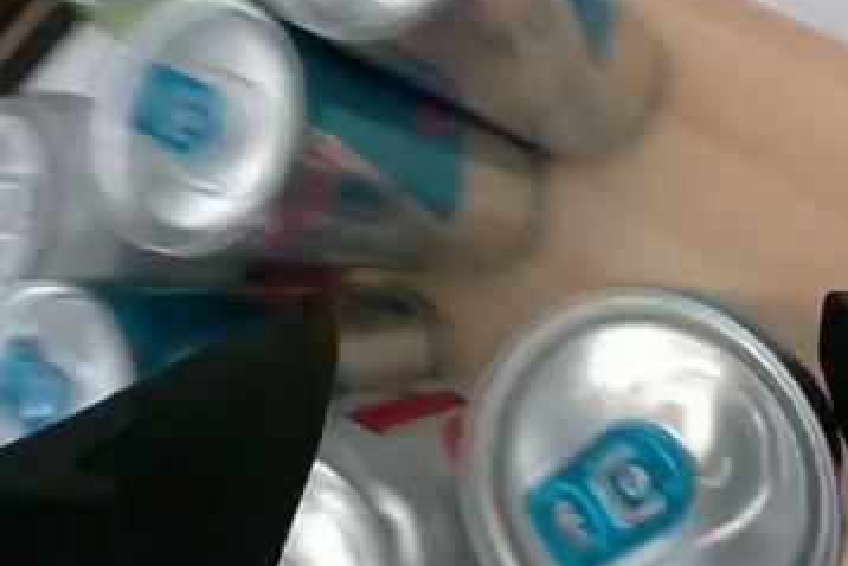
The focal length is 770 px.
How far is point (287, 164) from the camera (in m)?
0.139
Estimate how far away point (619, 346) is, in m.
0.108
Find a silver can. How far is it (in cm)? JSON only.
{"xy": [652, 455], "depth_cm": 10.2}
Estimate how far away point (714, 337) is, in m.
0.102
